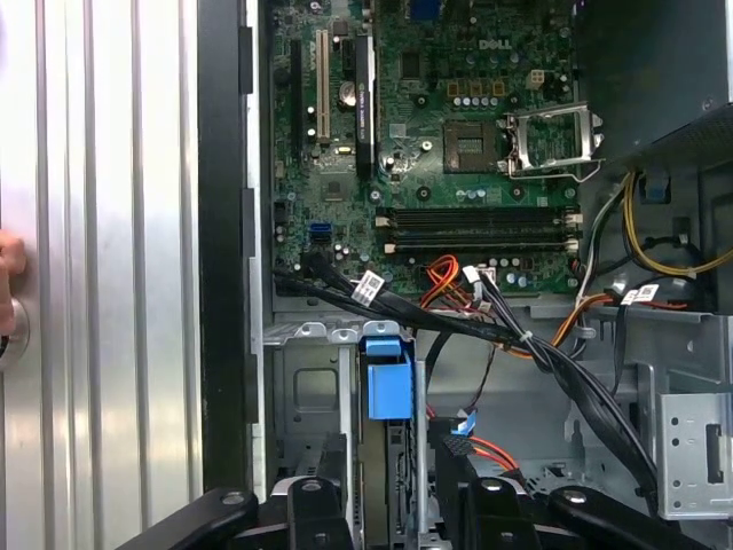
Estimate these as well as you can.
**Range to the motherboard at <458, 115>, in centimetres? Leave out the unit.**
36.5

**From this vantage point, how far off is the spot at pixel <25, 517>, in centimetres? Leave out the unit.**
37.1

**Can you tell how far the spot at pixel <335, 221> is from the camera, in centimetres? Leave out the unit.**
36.1

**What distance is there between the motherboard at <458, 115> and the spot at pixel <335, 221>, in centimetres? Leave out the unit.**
13.2

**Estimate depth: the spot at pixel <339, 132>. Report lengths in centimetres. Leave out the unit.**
36.1

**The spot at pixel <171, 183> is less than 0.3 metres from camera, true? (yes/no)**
No

